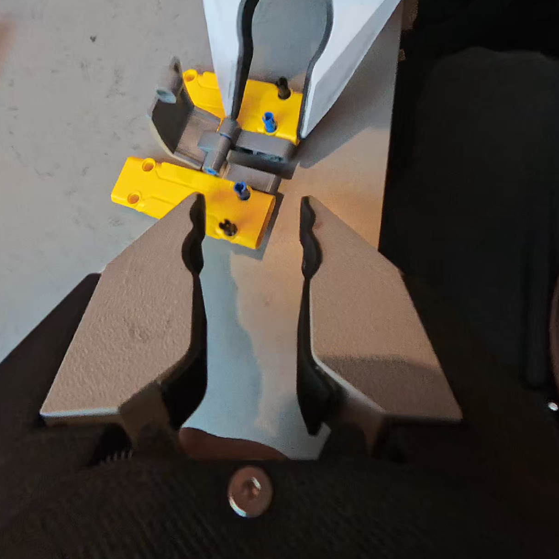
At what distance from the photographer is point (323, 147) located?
165 mm

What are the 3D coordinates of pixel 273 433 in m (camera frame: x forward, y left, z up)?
(0.155, 0.003, -0.059)

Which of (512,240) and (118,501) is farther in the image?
(512,240)

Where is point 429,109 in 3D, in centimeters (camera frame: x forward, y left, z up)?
(25.9, -10.6, 12.3)

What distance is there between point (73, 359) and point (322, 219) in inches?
3.00

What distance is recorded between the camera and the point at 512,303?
0.248 meters

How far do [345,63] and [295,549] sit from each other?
0.134 metres

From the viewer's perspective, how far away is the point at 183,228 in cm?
10.8

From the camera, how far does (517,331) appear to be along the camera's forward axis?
249 mm

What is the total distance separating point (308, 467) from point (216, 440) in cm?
10.8

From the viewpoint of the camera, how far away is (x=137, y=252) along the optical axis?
3.86 inches

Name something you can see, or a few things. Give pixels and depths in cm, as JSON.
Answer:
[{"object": "grey table", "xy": [42, 251], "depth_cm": 17.4}, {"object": "small brick assembly", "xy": [209, 156], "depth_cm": 14.6}]

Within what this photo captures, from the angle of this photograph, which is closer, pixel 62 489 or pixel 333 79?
pixel 62 489

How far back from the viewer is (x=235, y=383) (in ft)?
0.521

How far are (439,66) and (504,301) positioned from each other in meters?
0.176

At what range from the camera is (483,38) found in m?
0.665

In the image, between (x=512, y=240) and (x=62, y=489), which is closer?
(x=62, y=489)

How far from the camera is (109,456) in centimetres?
6.4
